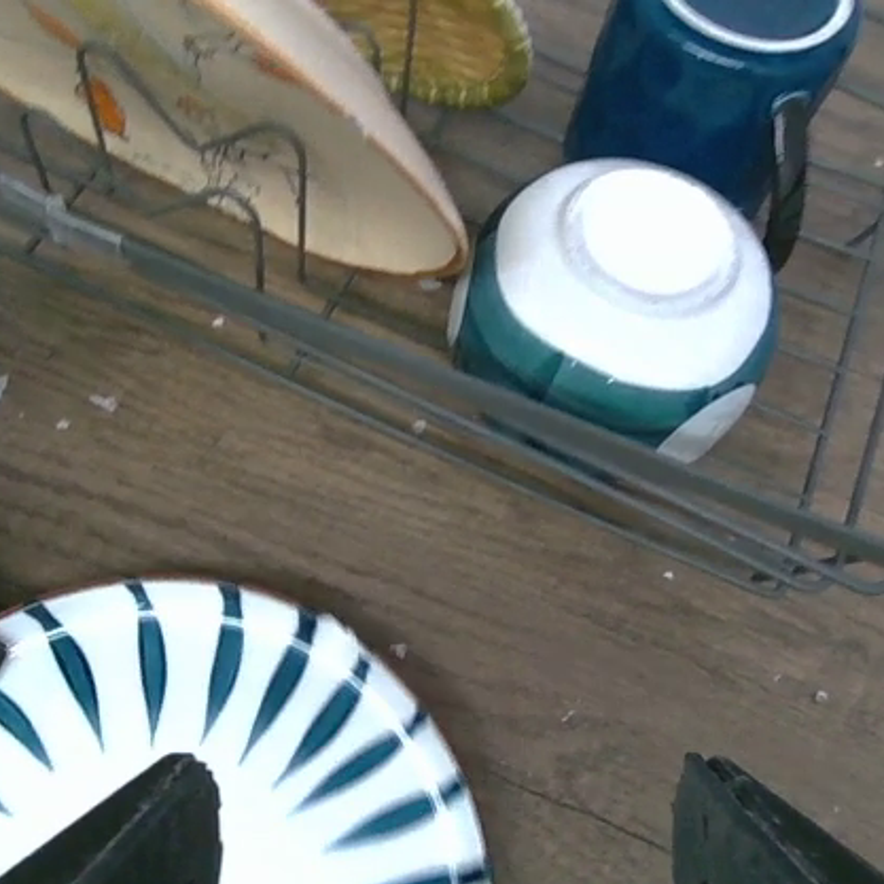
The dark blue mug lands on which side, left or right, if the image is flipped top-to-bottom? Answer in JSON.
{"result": "right"}
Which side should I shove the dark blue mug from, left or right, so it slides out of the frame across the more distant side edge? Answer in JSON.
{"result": "right"}
